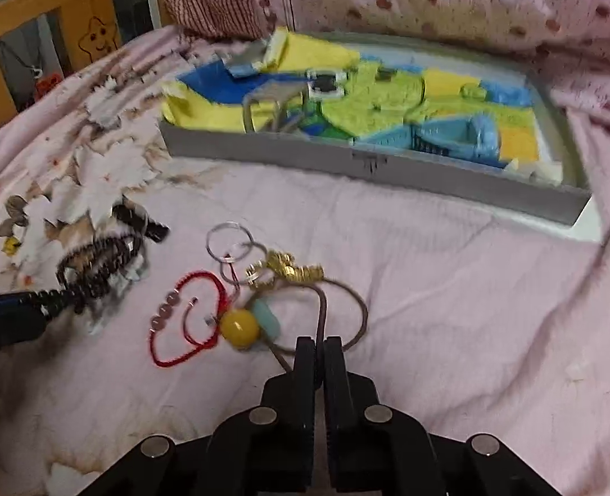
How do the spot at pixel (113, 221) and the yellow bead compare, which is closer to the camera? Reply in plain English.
The yellow bead is in front.
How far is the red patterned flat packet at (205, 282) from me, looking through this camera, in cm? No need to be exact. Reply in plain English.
There isn't a red patterned flat packet in this view.
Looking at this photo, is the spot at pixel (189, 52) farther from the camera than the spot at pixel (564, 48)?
Yes
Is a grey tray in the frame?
Yes
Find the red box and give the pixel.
I don't see any red box in this image.
